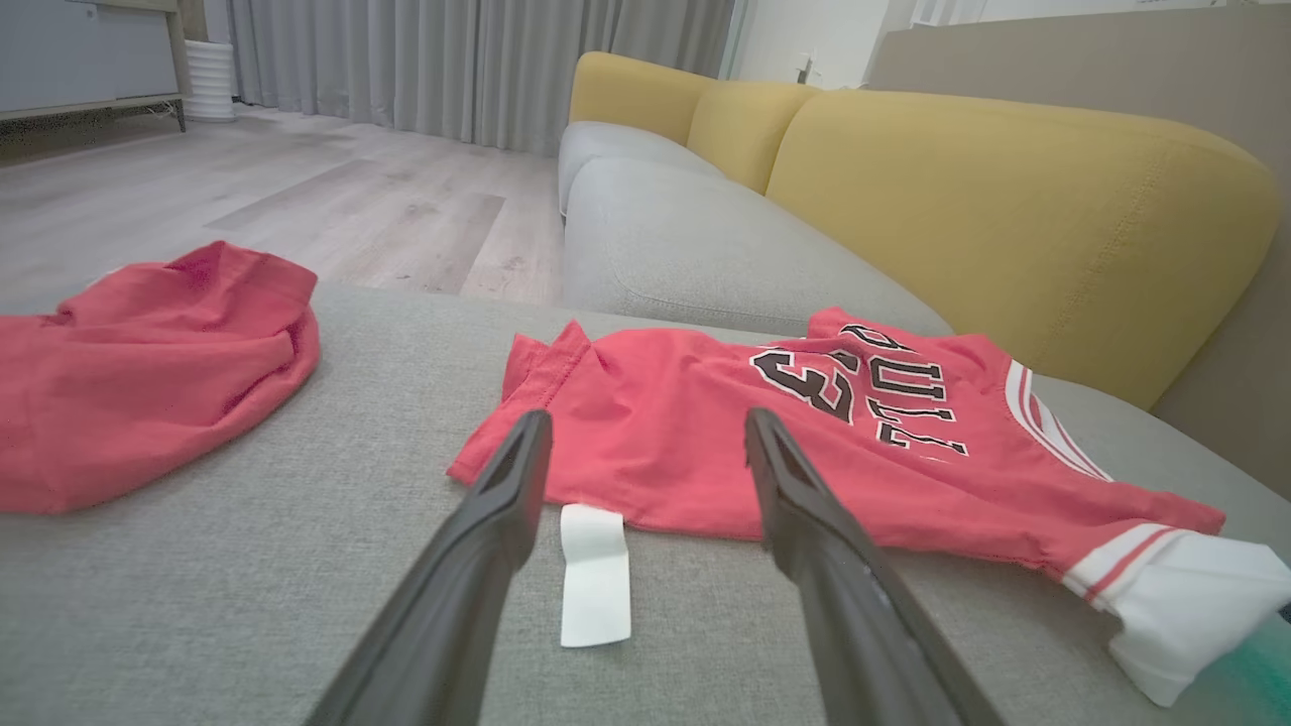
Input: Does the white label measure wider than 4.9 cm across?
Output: no
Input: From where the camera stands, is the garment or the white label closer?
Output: the white label
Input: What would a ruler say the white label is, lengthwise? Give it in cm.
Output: 5.5 cm
